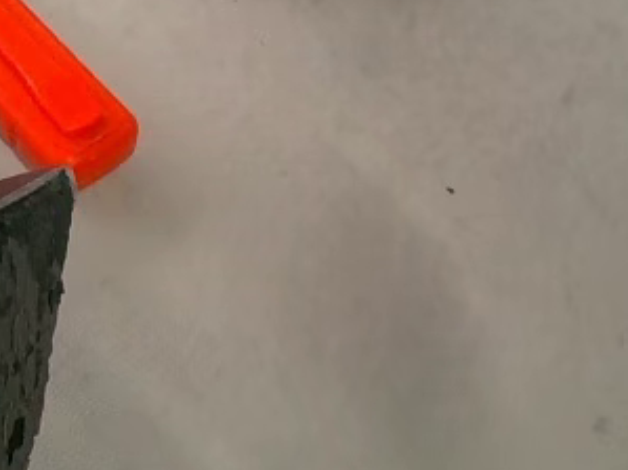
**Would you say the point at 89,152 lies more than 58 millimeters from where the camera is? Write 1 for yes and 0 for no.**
1

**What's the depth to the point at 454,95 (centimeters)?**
Its depth is about 16.5 centimeters.

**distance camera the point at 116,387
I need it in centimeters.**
The point at 116,387 sits about 12.2 centimeters away.

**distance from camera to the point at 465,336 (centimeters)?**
The depth is 14.3 centimeters.

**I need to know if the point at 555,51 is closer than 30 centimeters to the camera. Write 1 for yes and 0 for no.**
1

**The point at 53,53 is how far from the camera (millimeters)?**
Close to 134 millimeters.

